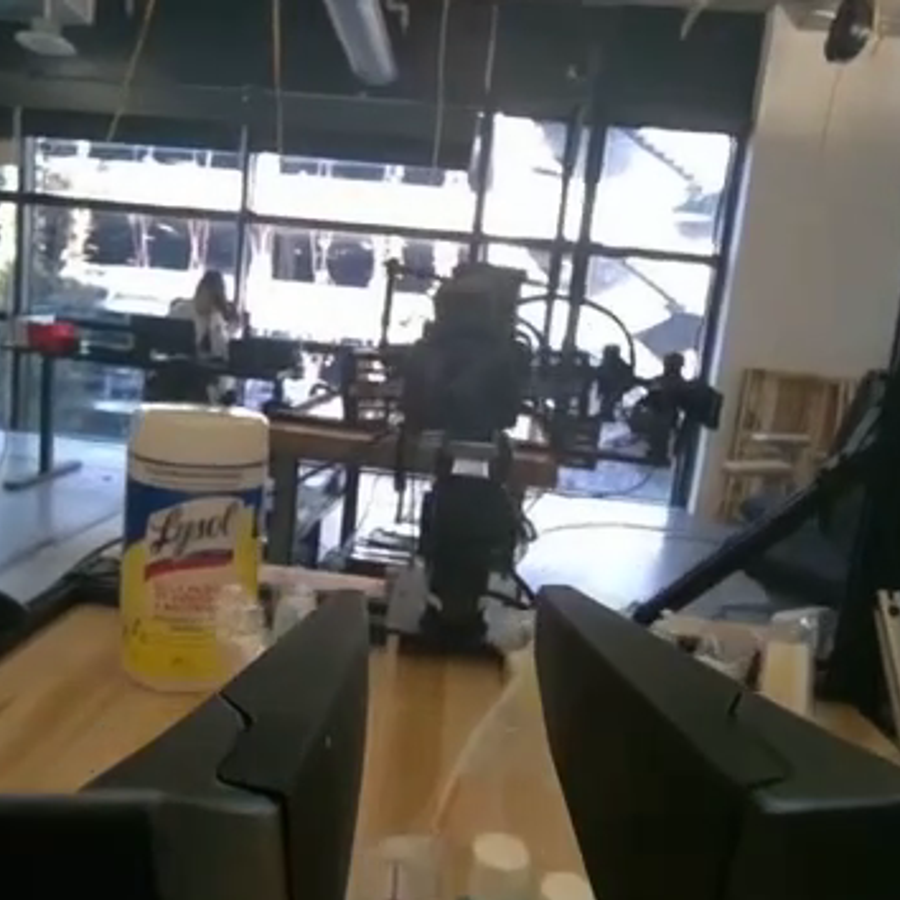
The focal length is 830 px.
> How far ahead, along the approach direction, is the white cap at (499, 873) from the gripper fingers (inches)?
About 5.8 inches along the axis.
> Calculate the gripper-frame translation, excluding approach, that aligns the gripper with the white cap at (499, 873). In inches, please.
Shift 1.3 inches right and 7.9 inches down.
